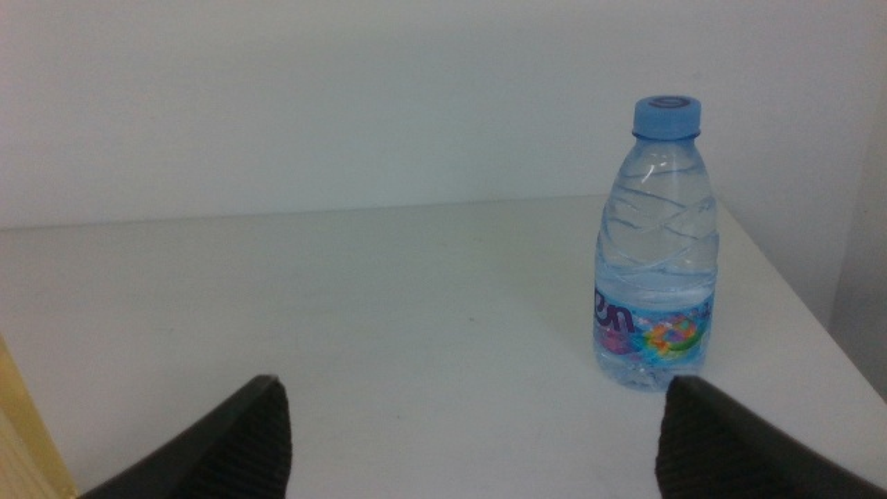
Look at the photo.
(1) To spot the bottle seen at x=657, y=236 near the end of an edge-to-edge sweep of the photo, should the sweep begin at the left or right edge?
Solution: left
(2) Suppose the image were accidentally flipped left-to-right. On which side of centre would the bottle seen at x=657, y=236 then be, left or right?
Solution: left
(3) Is less or more of the blue cap seen at x=667, y=112 found on the photo's left half than on its right half?
Solution: less
